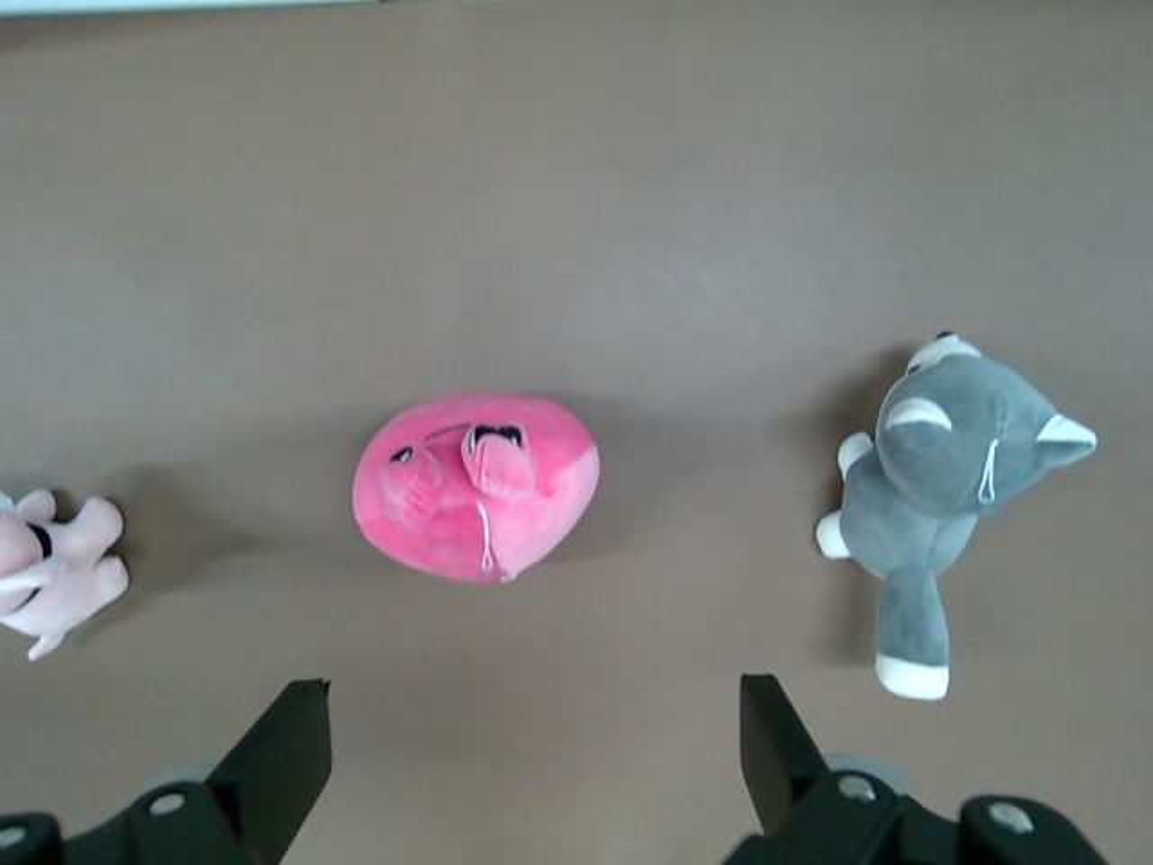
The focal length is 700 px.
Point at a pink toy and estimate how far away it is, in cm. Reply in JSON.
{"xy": [474, 482], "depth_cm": 44.9}
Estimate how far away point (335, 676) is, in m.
0.648
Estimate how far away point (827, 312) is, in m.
0.604
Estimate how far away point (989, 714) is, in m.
0.648
